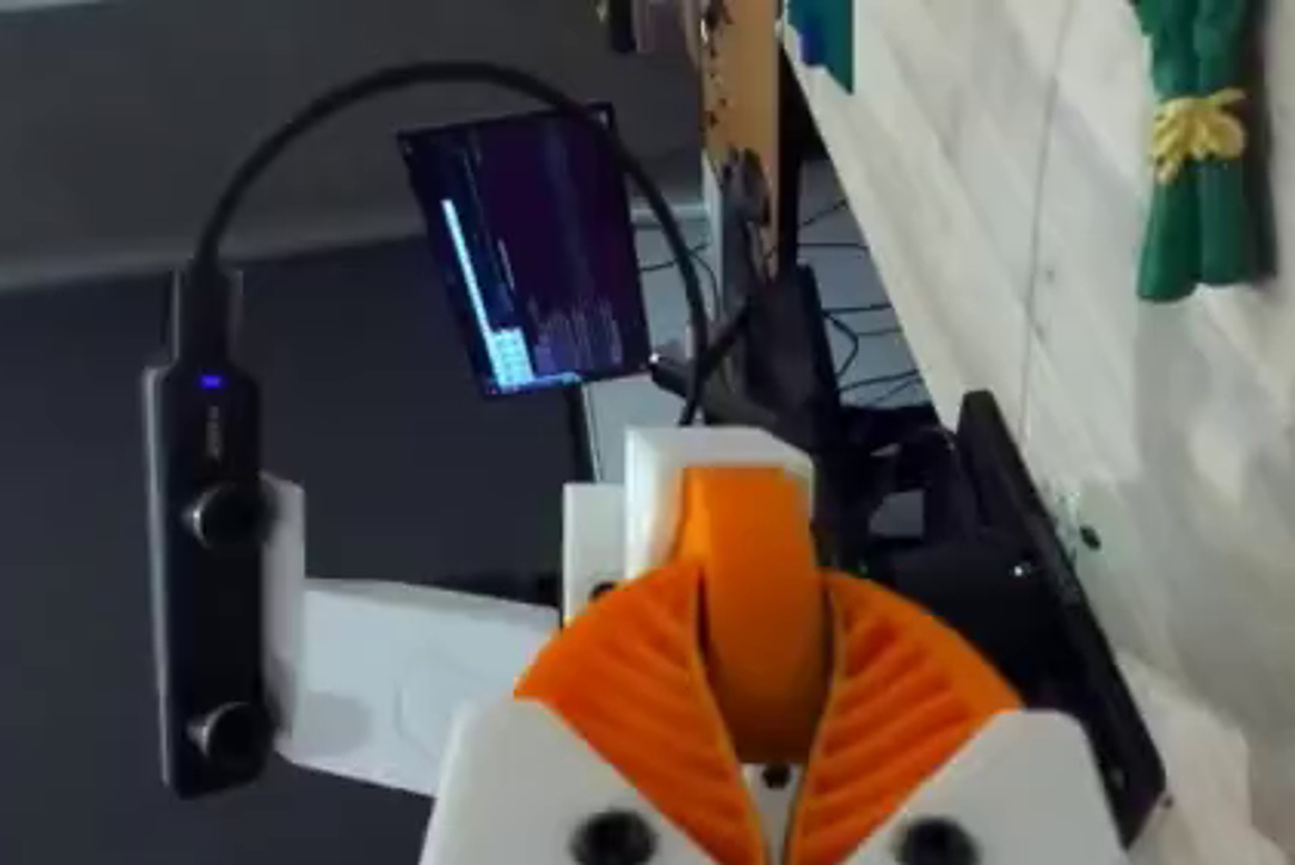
What depth does the camera see the monitor seen at [521, 183] at, in centimetres?
Answer: 203.3cm
Can I get the width of the monitor seen at [521, 183], in centimetres?
Answer: 37.0cm
What is the depth value of the screw seen at [616, 835], in centimetres?
Answer: 14.2cm
